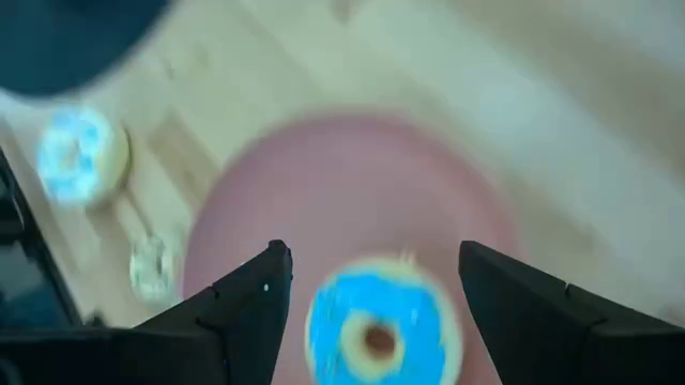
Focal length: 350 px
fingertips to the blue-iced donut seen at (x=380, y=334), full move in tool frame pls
Right 0.6 centimeters; down 6.0 centimeters; forward 3.1 centimeters.
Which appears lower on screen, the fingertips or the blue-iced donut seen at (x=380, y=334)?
The blue-iced donut seen at (x=380, y=334).
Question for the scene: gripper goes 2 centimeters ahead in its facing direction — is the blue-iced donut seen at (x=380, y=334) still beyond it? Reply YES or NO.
YES.
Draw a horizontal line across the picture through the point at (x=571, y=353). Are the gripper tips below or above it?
Above.
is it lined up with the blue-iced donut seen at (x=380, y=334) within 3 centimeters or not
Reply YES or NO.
NO.
